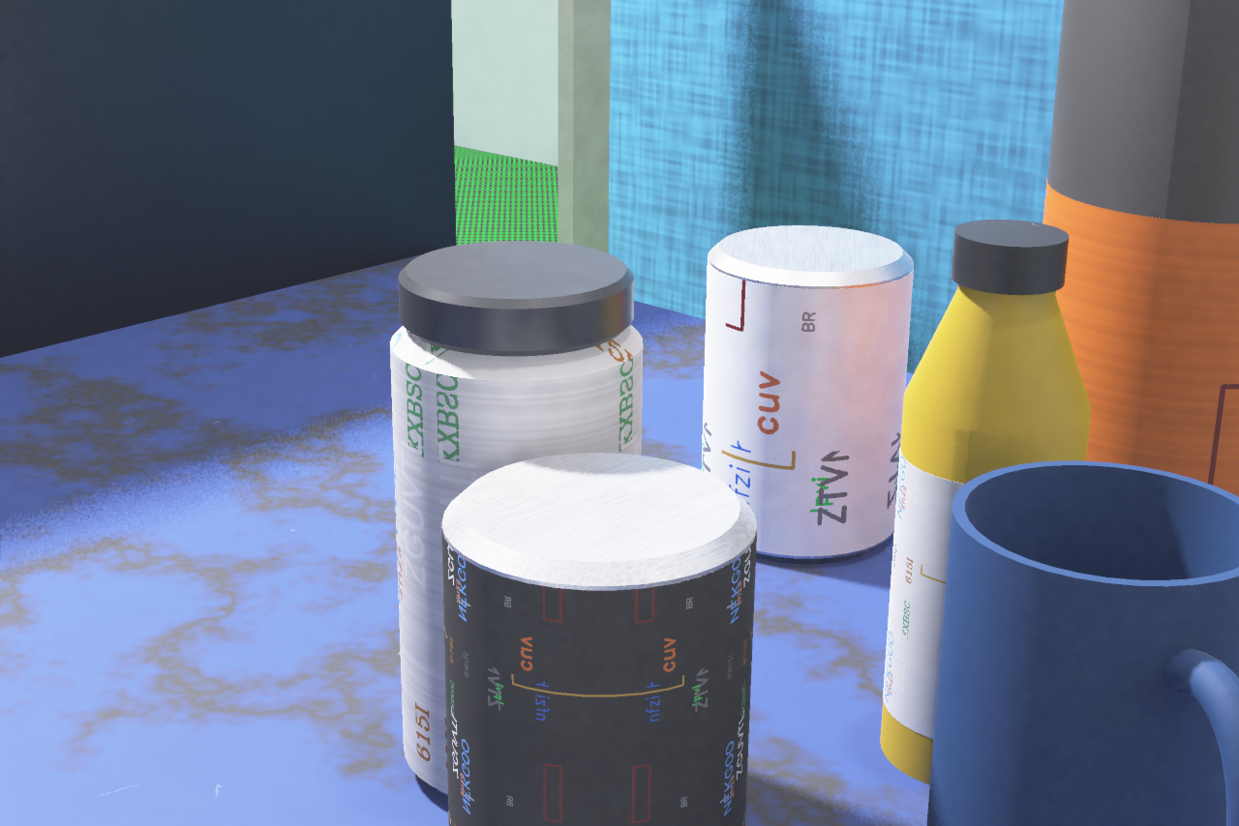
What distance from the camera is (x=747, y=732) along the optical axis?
438mm

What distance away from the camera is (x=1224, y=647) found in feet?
1.31

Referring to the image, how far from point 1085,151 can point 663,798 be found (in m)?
0.23

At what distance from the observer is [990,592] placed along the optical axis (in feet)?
1.34

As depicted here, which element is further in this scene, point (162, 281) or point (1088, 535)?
point (162, 281)

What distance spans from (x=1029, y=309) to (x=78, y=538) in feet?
1.22

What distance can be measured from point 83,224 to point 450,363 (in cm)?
49.1

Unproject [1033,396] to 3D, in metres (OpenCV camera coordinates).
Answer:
(0.109, -0.004, 0.475)

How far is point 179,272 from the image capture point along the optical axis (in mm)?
936

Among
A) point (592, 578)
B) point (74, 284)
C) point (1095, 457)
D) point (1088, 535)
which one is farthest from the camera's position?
point (74, 284)

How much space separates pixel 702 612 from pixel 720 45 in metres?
0.76

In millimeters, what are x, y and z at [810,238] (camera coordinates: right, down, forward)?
(70, -64, 663)

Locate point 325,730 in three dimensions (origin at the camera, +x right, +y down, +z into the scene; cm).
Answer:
(-8.8, 9.5, 54.1)

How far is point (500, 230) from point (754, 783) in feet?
12.20

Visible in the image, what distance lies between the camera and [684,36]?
1.12 meters

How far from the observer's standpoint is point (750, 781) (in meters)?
0.52

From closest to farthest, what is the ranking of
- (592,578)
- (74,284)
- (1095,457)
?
(592,578) < (1095,457) < (74,284)

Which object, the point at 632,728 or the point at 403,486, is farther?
the point at 403,486

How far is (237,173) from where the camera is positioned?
3.112 feet

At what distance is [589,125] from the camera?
2925 mm

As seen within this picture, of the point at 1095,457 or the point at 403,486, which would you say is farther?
the point at 1095,457

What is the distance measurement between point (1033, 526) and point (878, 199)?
617 millimetres

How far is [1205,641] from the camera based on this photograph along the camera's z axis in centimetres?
39.7
